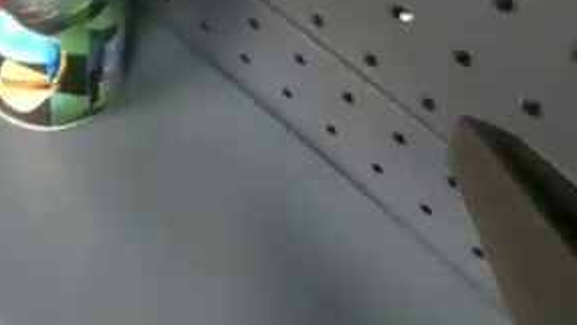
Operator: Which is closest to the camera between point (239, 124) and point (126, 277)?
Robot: point (126, 277)
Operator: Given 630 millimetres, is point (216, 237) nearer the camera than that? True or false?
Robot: true
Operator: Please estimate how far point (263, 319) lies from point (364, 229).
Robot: 64 millimetres
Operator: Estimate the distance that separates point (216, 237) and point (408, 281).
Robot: 88 millimetres
